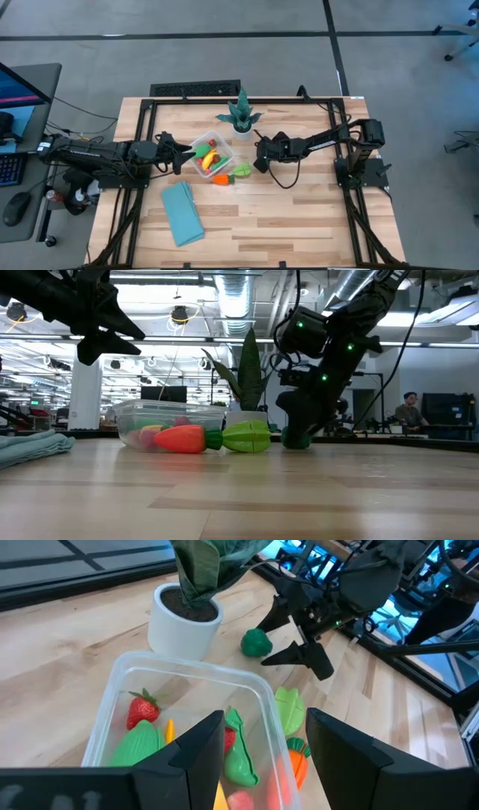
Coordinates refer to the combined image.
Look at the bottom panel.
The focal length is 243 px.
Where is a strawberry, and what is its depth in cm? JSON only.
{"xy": [142, 709], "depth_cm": 24.4}
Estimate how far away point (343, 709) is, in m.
0.435
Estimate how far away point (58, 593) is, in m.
0.330
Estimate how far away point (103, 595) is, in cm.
37.7
